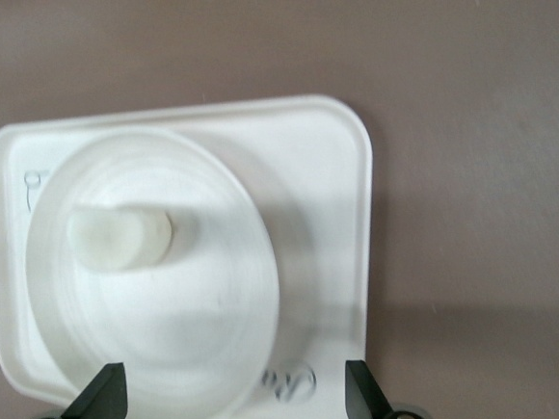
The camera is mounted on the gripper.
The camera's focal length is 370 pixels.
Width-wise, the bun seen at 121,238 comes in at four centimetres.
At its longest, the bun seen at 121,238 measures roughly six centimetres.
The tray seen at 326,193 appears at a camera distance of twenty-one centimetres.
